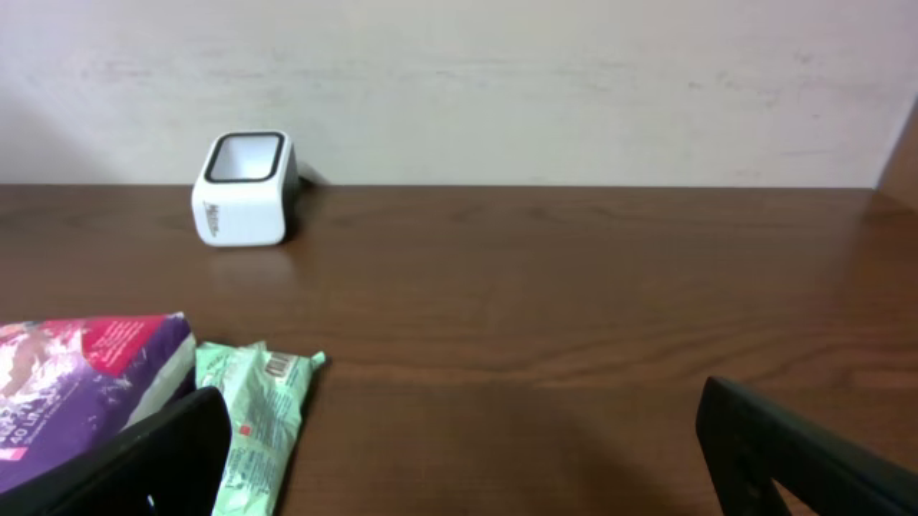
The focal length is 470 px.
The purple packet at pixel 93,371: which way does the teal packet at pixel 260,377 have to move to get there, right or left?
left

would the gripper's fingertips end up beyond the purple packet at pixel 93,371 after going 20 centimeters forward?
yes

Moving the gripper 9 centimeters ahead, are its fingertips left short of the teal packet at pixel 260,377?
yes

